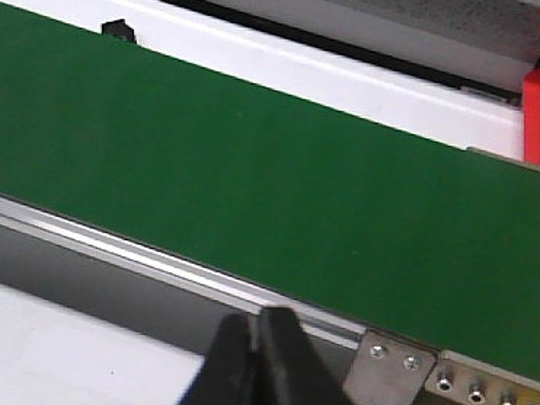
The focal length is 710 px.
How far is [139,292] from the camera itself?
1.175ft

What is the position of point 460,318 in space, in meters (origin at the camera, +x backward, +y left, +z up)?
(-0.339, -0.088, -0.054)

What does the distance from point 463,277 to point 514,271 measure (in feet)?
0.10

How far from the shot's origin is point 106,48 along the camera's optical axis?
437 mm

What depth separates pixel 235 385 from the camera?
0.09 metres

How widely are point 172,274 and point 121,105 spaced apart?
0.378 ft

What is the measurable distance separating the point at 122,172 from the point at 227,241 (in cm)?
6.8

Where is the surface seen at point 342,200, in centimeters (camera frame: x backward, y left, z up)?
(-38.1, -3.9, 0.1)

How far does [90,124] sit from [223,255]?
0.11 metres

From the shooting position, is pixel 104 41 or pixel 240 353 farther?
pixel 104 41

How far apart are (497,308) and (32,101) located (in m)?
0.27

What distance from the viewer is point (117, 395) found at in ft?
1.18

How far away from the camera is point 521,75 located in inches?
22.88

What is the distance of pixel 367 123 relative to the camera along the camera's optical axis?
43.0cm

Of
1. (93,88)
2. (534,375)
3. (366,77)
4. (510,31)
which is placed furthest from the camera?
(366,77)

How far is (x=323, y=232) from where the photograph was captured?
0.36 meters

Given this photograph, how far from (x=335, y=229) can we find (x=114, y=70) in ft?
0.55

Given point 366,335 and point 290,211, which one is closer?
point 366,335

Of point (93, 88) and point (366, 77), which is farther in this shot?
point (366, 77)

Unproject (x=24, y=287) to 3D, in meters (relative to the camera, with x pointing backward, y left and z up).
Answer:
(-0.387, 0.133, -0.046)

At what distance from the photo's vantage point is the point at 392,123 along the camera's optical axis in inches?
21.83

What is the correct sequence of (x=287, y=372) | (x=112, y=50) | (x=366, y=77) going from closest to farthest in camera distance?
(x=287, y=372), (x=112, y=50), (x=366, y=77)

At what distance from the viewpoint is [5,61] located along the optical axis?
1.354 feet
